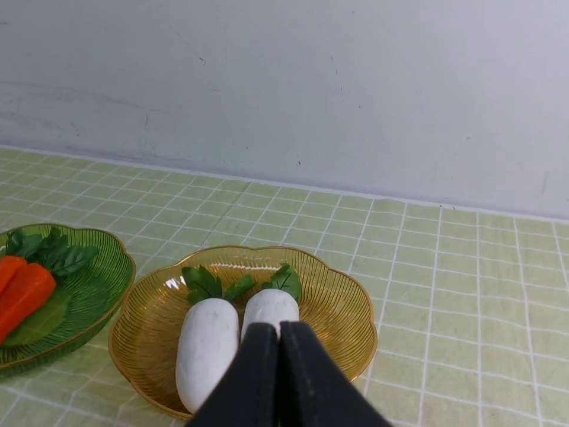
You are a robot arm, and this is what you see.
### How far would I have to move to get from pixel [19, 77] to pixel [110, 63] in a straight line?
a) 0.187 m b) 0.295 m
a) 0.187 m

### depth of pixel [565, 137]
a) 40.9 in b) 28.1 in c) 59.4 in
b) 28.1 in

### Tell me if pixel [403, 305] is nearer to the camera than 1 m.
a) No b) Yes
b) Yes

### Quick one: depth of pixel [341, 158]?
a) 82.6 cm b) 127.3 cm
a) 82.6 cm

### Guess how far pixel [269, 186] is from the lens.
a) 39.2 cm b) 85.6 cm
b) 85.6 cm

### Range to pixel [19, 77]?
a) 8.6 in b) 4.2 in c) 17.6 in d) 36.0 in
d) 36.0 in

